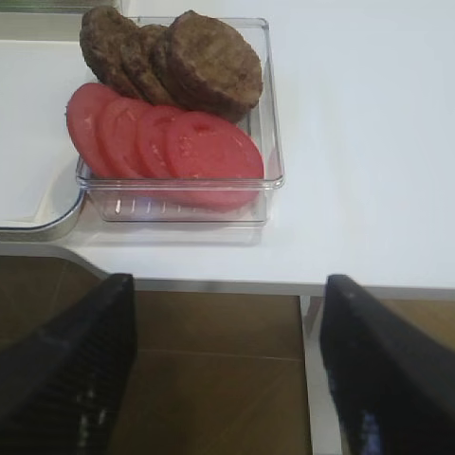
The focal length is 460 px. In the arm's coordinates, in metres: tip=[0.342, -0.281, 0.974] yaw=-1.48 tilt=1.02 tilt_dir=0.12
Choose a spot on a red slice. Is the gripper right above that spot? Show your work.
Red slice: pixel (92, 97)
Where the gripper would land: (239, 435)
Gap right in the image ≈ -0.098 m
Gap up in the image ≈ 0.202 m
Image right, in the arm's axes = (cos(yaw), sin(yaw)) = (cos(-1.48), sin(-1.48)) = (0.091, -0.996)
Image up, in the arm's axes = (-sin(yaw), cos(yaw)) = (0.996, 0.091)
Move = gap right × image right + gap up × image up = -0.098 × (0.091, -0.996) + 0.202 × (0.996, 0.091) = (0.192, 0.116) m
Goal = tip + move = (0.342, -0.281) + (0.192, 0.116) = (0.534, -0.165) m
Distance to move = √(0.192² + 0.116²) = 0.224 m
Lined up (within 0.02 m)? 0.224 ≥ 0.02, so no
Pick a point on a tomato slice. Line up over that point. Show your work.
Tomato slice: pixel (118, 120)
Where the gripper would land: (239, 435)
Gap right in the image ≈ -0.083 m
Gap up in the image ≈ 0.194 m
Image right, in the arm's axes = (cos(yaw), sin(yaw)) = (cos(-1.48), sin(-1.48)) = (0.091, -0.996)
Image up, in the arm's axes = (-sin(yaw), cos(yaw)) = (0.996, 0.091)
Move = gap right × image right + gap up × image up = -0.083 × (0.091, -0.996) + 0.194 × (0.996, 0.091) = (0.186, 0.100) m
Goal = tip + move = (0.342, -0.281) + (0.186, 0.100) = (0.528, -0.181) m
Distance to move = √(0.186² + 0.100²) = 0.211 m
Lined up already (within 0.02 m)? 0.211 ≥ 0.02, so no
